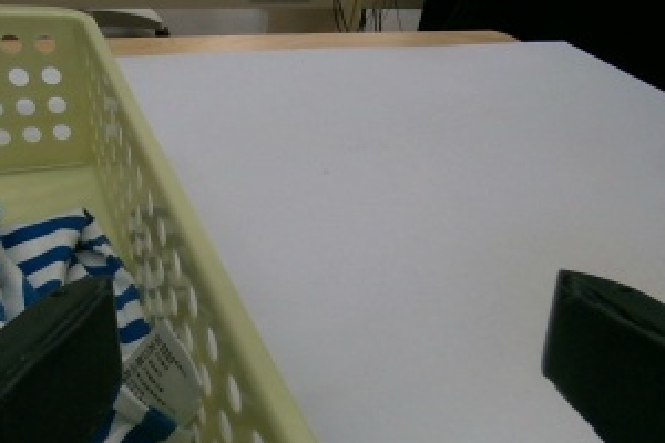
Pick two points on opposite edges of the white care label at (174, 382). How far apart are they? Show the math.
Actual size ≈ 2.7 cm
Edges: (138, 350), (200, 404)
Size in pixels = √((200 - 138)² + (404 - 350)²) = 82 px
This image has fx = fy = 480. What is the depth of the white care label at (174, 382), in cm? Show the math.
Distance = focal length × actual size / size in pixels = 480 × 2.7 / 82 = 15.8 cm
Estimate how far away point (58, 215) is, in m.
0.215
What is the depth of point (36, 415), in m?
0.064
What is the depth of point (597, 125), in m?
0.435
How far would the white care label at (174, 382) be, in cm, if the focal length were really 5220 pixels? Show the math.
Distance = focal length × actual size / size in pixels = 5220 × 2.7 / 82 = 171.9 cm
